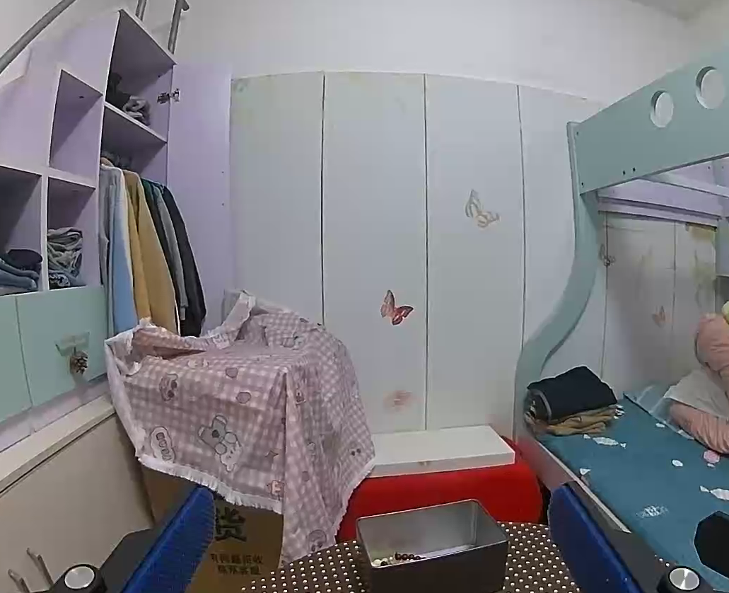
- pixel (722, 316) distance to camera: 1.3 m
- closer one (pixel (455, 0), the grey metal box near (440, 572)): the grey metal box near (440, 572)
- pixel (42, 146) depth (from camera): 0.8 m
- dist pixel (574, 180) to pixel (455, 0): 1.0 m
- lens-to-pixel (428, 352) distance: 1.7 m
